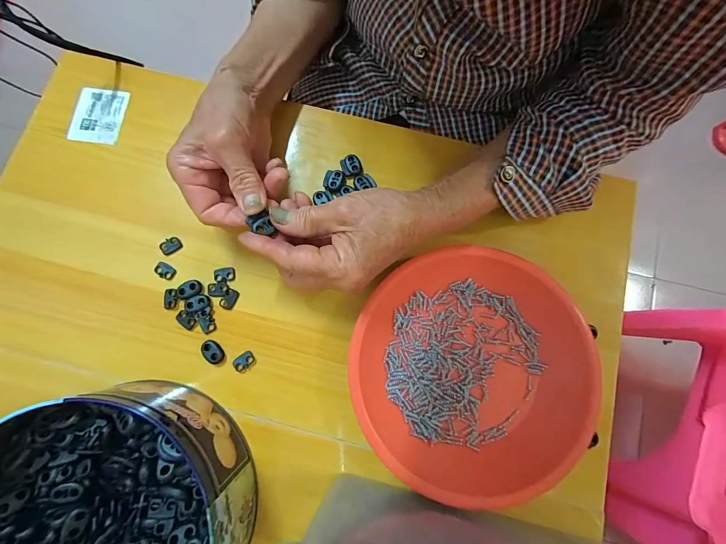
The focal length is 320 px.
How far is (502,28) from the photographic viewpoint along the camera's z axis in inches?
8.35

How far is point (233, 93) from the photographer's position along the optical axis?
0.249m

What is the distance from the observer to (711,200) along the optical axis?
121.1cm

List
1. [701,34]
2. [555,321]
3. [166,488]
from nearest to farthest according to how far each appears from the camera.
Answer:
1. [701,34]
2. [166,488]
3. [555,321]

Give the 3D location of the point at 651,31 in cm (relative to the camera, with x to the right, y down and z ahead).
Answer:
(17.3, -14.4, 19.3)

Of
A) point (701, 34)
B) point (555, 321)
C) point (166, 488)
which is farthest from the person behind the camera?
point (555, 321)

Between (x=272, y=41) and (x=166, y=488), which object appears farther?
(x=272, y=41)

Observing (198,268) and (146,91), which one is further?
(146,91)

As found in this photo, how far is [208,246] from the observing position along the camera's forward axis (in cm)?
29.9

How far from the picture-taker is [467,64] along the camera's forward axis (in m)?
0.264

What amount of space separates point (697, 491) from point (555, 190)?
470 mm

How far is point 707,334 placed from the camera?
469mm

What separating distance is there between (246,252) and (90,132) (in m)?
0.204

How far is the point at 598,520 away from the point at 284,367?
28.0 cm

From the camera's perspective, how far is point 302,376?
0.921 feet

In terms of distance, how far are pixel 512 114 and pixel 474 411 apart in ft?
0.942

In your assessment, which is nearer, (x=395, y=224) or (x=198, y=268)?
(x=395, y=224)

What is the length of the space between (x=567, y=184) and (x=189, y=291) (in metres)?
0.328

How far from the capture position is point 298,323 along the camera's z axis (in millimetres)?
286

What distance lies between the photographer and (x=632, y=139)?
25.8 cm

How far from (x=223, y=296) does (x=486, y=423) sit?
25.1 centimetres

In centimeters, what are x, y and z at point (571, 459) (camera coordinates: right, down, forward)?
(15.5, 14.0, 24.1)

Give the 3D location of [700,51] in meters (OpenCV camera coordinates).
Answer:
(0.196, -0.128, 0.187)
